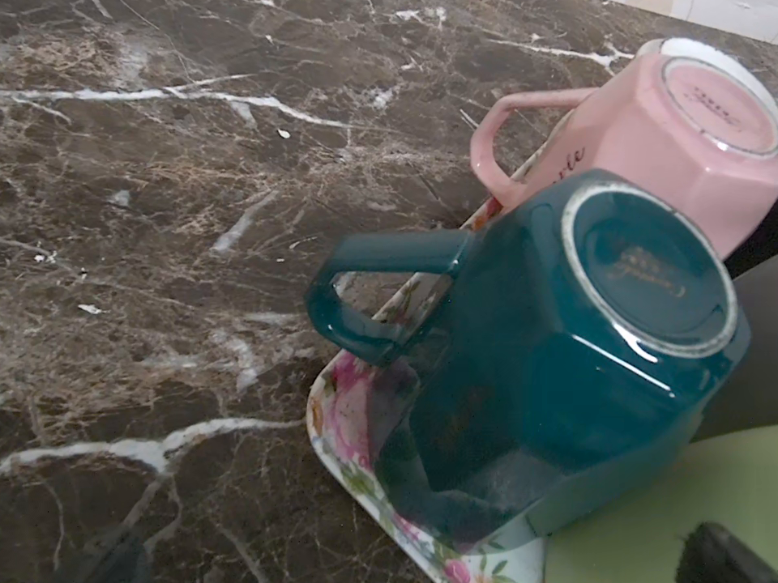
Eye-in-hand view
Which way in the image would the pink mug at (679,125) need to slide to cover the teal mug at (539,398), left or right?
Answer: Left.
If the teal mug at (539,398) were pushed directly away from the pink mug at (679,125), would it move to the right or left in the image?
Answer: Left.
